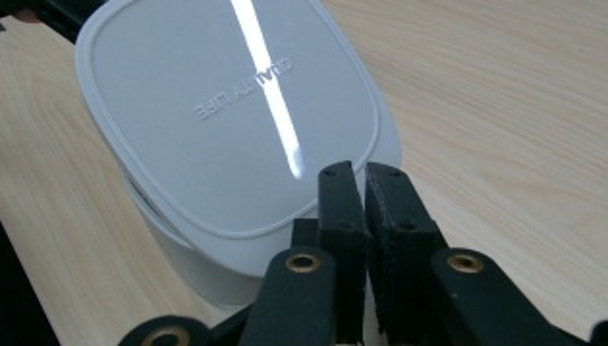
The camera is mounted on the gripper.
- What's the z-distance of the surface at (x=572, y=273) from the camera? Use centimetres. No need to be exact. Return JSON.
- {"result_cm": 22}
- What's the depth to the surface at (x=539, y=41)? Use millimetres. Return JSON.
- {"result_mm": 368}
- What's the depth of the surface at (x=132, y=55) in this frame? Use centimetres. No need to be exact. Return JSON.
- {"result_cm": 11}
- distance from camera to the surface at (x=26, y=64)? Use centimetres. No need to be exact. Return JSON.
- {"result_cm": 40}
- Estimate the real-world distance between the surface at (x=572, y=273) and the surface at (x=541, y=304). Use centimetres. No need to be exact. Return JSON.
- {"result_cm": 3}
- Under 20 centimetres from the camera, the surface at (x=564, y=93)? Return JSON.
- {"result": false}
